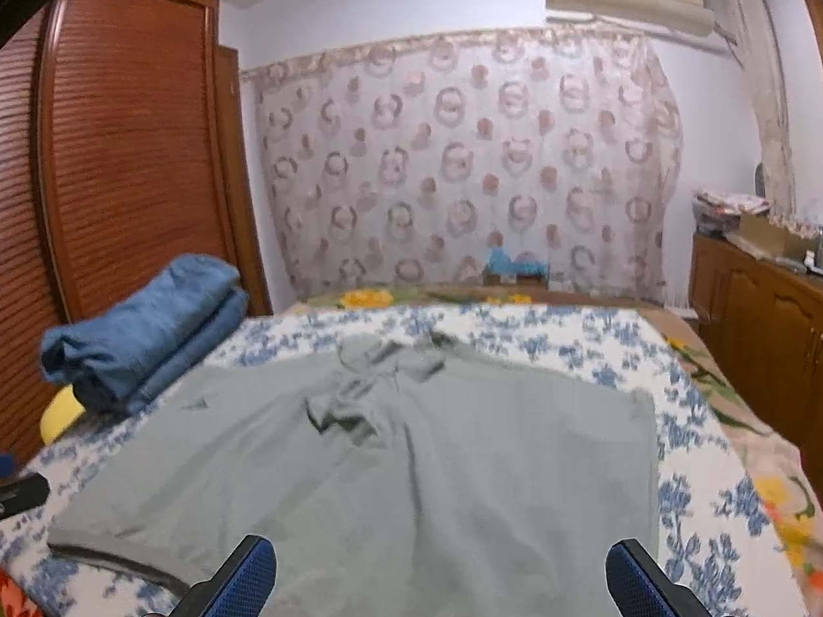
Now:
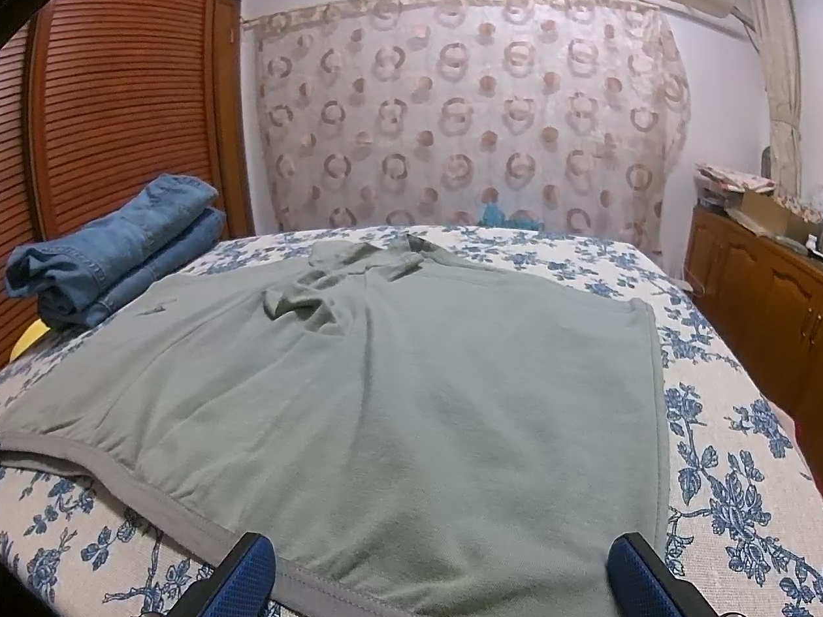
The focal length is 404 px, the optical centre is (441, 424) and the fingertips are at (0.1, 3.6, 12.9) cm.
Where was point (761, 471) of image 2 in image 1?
[737, 551]
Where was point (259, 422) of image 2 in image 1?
[331, 538]
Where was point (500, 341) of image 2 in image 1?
[521, 451]
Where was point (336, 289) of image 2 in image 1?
[372, 397]
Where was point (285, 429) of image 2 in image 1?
[354, 546]
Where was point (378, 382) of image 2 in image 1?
[425, 502]
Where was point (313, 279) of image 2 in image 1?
[351, 389]
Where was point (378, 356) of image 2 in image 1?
[422, 477]
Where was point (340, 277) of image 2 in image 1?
[373, 382]
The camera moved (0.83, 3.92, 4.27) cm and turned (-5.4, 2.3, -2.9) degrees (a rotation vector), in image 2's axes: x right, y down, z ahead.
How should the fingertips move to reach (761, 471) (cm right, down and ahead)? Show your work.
Same point in image 1: (737, 551)
Lens distortion: noticeable, but triangulation still works here
Corrected for the turn = (737, 551) rotated by (5.4, -2.3, 2.9) degrees = (700, 521)
Disparity in x = 700 - 761 = -61 px
Pixels from centre = 700 - 441 = 259 px
Depth = (focal length · move right - pixels from centre · move ahead) / disparity = (404 · 0.83 - 259 · 4.27) / (-61) = (335.32 - 1105.93) / (-61) = -770.61 / (-61) = 12.6 cm
Right of the camera ≈ 13.1 cm
Down from the camera ≈ 1.9 cm
From the fingertips = (right, down, depth) - fingertips = (13.1, 1.9, 12.6) - (0.1, 3.6, 12.9) = (13.0, -1.7, -0.3) cm
Is that point where the fingertips would close? no
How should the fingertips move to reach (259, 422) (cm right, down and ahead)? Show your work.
Same point in image 1: (331, 538)
Lens distortion: too large to triangulate
Depth ≈ 16.0 cm
Right of the camera ≈ -7.7 cm
Down from the camera ≈ -0.1 cm
From the fingertips = (right, down, depth) - fingertips = (-7.7, -0.1, 16.0) - (0.1, 3.6, 12.9) = (-7.8, -3.7, 3.1) cm
Is that point where the fingertips would close? no
